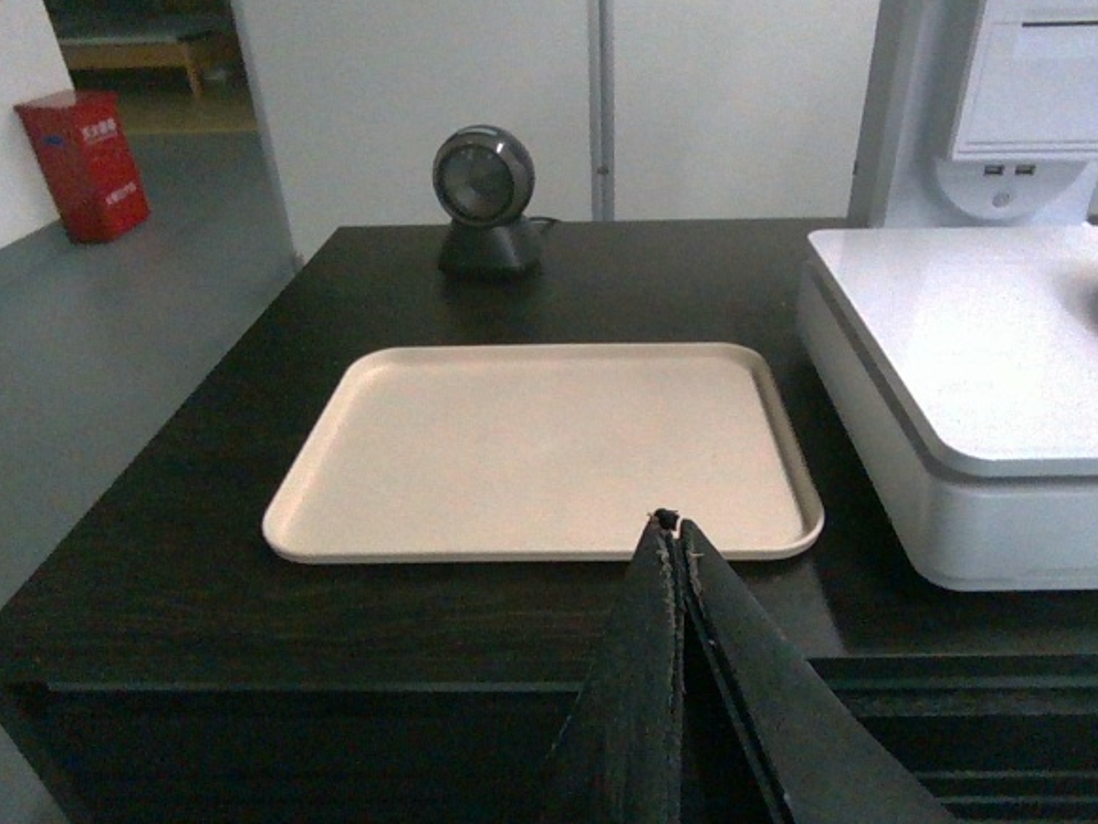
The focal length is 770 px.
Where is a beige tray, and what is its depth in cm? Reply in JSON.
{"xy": [471, 454], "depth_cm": 47.4}
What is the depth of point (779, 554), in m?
0.380
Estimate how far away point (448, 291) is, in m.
0.684
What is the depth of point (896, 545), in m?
0.391
